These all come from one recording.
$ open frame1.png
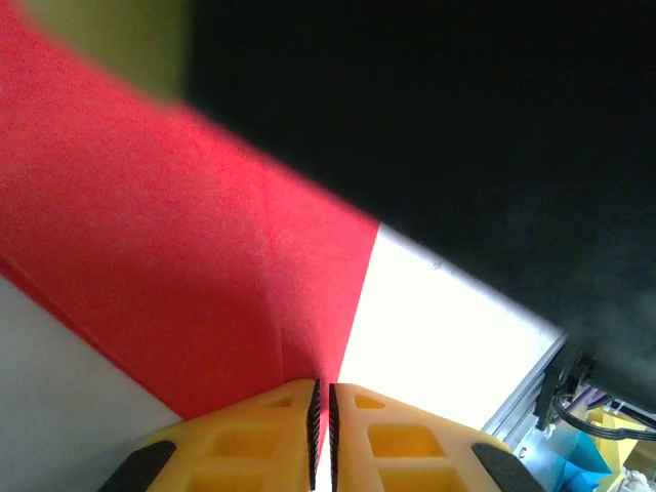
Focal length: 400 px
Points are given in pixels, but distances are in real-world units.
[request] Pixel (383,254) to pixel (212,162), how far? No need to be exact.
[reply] Roughly 5 cm
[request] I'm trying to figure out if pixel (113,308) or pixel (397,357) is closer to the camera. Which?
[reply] Pixel (113,308)
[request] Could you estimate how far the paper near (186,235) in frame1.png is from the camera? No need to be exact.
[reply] Roughly 6 cm
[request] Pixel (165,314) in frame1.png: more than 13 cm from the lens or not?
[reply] No
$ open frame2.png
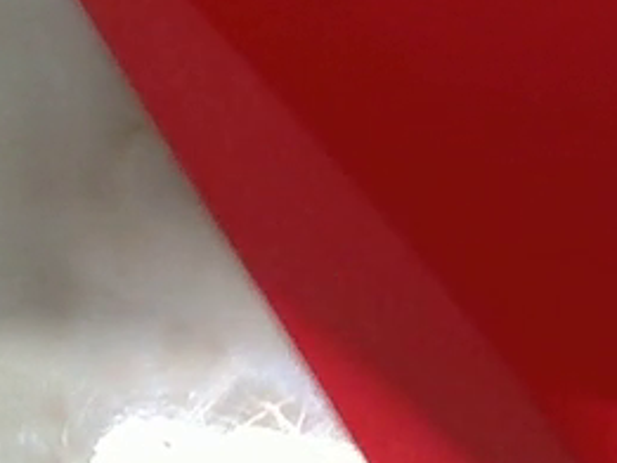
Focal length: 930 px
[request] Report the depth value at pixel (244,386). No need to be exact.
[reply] Roughly 13 cm
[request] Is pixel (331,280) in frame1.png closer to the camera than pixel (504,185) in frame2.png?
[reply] Yes
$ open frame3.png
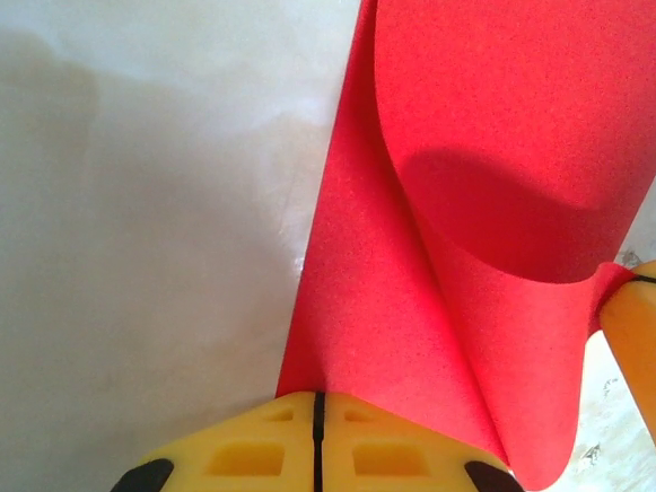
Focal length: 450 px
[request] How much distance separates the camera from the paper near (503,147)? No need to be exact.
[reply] Roughly 9 cm
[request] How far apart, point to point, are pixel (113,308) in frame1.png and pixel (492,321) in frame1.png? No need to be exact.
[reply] Roughly 15 cm
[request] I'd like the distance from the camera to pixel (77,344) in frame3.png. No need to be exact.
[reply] Roughly 6 cm
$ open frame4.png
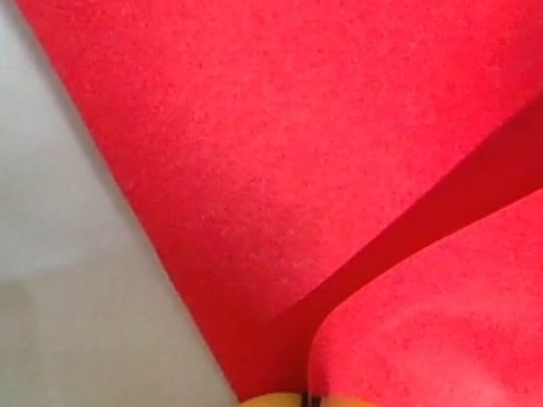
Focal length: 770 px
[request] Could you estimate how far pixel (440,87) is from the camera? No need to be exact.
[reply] Roughly 9 cm
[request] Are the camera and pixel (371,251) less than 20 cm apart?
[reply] Yes
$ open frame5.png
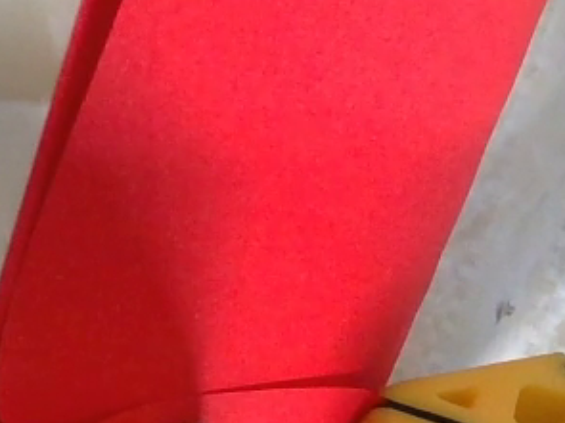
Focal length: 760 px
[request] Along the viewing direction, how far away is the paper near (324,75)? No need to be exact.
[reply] Roughly 9 cm
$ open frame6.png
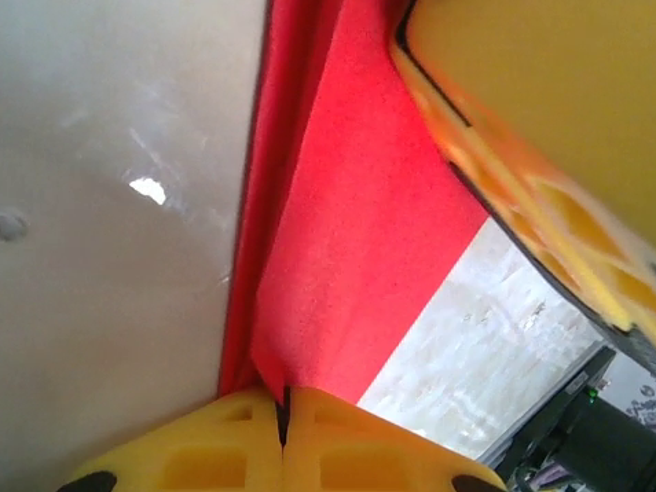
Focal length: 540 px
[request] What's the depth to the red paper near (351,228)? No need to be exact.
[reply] Roughly 9 cm
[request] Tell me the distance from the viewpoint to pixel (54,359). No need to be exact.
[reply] Roughly 6 cm
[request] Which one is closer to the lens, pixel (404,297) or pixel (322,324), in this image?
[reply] Pixel (322,324)
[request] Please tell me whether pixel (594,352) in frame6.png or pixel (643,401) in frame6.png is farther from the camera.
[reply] Pixel (643,401) in frame6.png
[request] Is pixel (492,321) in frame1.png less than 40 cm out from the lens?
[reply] Yes
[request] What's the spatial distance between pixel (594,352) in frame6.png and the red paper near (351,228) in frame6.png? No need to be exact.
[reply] Roughly 45 cm
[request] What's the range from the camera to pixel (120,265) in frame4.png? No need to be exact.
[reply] Roughly 8 cm
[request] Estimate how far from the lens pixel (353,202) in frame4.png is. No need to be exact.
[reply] Roughly 9 cm
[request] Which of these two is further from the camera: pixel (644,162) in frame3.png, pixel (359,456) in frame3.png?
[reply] Pixel (644,162) in frame3.png
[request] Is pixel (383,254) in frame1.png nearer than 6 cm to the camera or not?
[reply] No
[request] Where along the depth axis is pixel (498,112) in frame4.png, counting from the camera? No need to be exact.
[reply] Roughly 9 cm
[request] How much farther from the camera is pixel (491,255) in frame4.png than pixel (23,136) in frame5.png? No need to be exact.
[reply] 4 cm
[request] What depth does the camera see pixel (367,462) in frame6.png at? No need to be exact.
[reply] Roughly 7 cm
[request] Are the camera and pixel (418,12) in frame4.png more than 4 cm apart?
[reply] Yes
